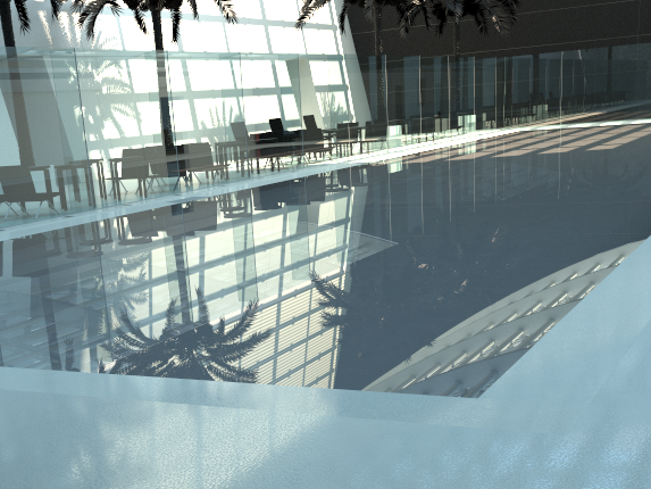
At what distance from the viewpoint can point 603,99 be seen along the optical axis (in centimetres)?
4008

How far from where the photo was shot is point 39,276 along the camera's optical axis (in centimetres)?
1028

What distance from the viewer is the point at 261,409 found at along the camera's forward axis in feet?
16.1

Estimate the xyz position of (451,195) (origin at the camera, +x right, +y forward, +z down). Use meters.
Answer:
(1.93, 15.99, -0.72)

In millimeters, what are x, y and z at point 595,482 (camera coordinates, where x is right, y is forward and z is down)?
(1006, 3667, 875)

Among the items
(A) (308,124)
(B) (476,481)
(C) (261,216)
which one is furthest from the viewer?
(A) (308,124)

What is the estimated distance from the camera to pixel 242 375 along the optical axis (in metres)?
5.71

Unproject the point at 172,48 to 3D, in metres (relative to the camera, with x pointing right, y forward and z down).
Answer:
(-4.78, 32.24, -5.93)

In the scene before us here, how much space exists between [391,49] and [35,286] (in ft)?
119

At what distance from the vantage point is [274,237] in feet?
40.2

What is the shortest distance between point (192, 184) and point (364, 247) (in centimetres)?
1037

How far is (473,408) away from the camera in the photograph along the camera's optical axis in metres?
4.79

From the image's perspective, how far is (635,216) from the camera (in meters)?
11.8

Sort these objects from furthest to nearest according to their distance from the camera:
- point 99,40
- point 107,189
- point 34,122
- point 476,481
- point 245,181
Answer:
point 99,40
point 245,181
point 107,189
point 34,122
point 476,481

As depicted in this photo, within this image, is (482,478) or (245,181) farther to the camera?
(245,181)

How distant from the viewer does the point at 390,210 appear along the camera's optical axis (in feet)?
46.9

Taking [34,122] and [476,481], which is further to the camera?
[34,122]

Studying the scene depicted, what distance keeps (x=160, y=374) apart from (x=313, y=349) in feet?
3.28

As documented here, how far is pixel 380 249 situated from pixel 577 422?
6226mm

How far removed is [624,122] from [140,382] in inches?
1416

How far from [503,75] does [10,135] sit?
28.6 metres

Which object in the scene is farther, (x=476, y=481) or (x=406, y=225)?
(x=406, y=225)

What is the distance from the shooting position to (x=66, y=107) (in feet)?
56.0
